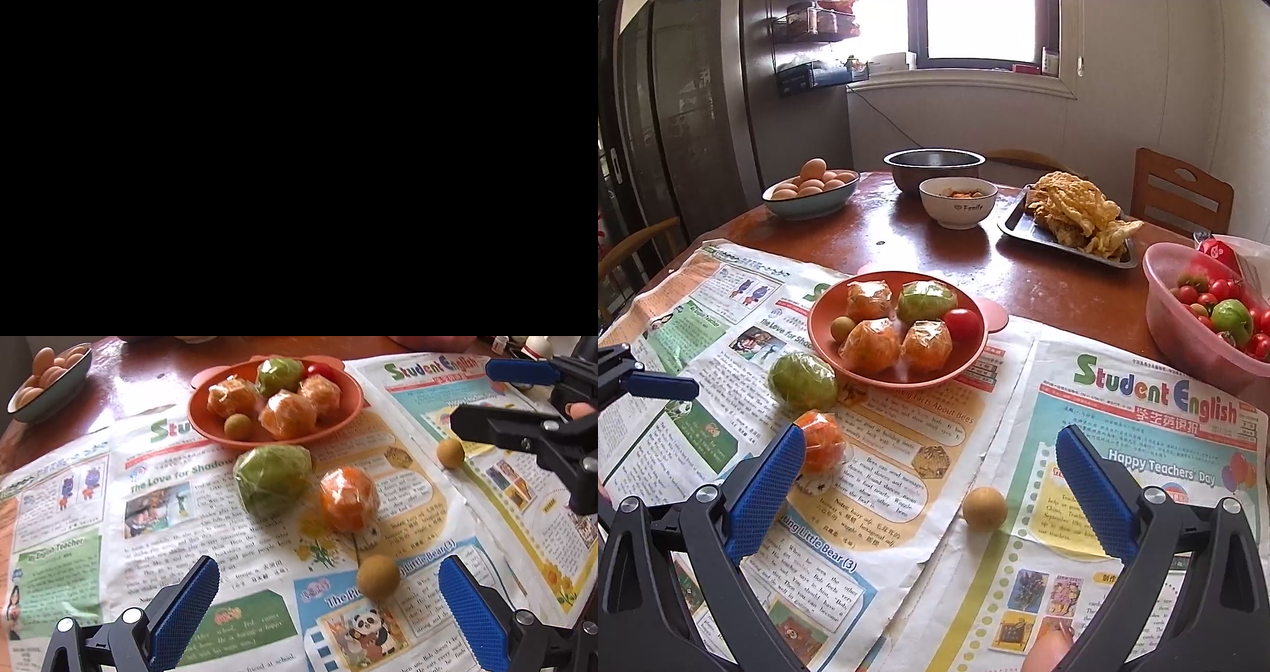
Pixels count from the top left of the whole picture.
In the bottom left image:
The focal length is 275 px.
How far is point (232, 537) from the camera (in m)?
0.17
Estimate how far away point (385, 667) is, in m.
0.13
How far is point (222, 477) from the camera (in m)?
0.20
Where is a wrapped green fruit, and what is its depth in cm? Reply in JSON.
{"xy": [272, 480], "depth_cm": 16.1}
